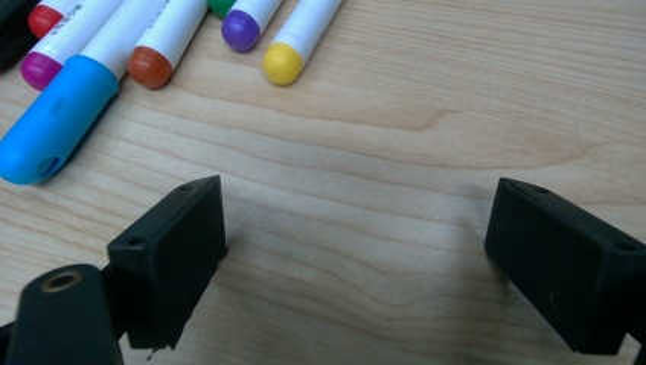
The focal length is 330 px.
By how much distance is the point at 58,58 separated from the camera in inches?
4.79

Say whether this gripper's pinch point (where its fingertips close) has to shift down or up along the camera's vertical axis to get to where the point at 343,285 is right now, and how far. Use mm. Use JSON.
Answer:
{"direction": "down", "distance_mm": 24}

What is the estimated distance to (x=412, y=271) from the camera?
9.9 centimetres

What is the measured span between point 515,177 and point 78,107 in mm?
152

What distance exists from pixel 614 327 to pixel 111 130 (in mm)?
154

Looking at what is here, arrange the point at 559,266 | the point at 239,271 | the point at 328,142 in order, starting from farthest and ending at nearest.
the point at 328,142
the point at 239,271
the point at 559,266

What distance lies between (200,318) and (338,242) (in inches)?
1.80

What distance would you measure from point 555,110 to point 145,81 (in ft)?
0.516

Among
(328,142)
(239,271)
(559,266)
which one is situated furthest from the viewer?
(328,142)

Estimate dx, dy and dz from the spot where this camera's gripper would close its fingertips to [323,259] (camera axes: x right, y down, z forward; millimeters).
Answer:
(-8, 17, -11)

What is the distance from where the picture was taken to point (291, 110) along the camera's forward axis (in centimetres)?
12.7

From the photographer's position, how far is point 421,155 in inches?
4.63

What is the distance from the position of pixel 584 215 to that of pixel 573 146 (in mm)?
65

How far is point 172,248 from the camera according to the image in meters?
0.064

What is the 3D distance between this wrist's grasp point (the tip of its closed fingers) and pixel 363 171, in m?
0.012

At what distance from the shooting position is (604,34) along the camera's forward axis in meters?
0.145

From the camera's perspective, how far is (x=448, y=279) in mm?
98

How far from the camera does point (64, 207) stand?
10.9 centimetres

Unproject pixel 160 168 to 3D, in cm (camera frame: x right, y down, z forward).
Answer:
(-5.7, -0.5, 11.6)

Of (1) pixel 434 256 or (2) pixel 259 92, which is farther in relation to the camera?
(2) pixel 259 92

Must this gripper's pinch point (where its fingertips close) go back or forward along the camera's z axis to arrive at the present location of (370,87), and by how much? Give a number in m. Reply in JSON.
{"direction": "forward", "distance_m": 0.020}

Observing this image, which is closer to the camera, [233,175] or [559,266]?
[559,266]

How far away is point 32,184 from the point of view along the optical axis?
113mm

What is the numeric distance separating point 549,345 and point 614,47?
13.1cm

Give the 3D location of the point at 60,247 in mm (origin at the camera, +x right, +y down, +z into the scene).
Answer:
(-82, 20, 103)

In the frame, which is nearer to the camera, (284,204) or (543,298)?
(543,298)

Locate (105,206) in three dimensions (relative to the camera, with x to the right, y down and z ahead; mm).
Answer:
(-72, 8, 109)
